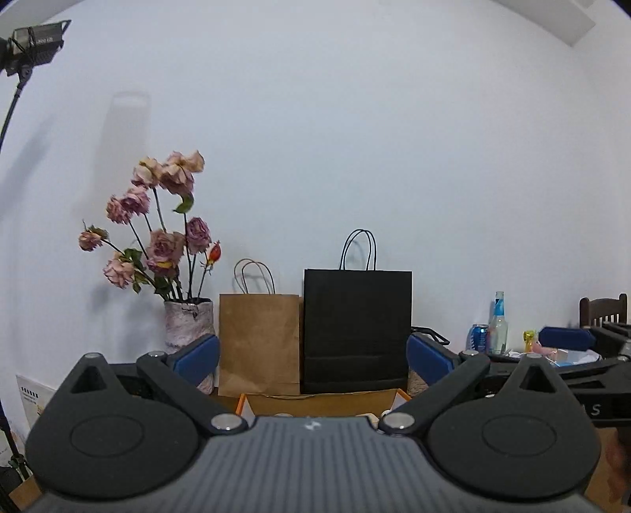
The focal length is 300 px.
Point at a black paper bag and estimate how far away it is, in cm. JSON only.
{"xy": [358, 314], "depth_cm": 66.5}
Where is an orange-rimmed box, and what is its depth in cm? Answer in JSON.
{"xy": [355, 403], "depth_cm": 56.4}
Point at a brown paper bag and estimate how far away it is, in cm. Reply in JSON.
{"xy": [259, 326], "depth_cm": 69.6}
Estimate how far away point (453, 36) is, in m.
0.845
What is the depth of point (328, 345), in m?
0.658
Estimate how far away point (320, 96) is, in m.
0.792
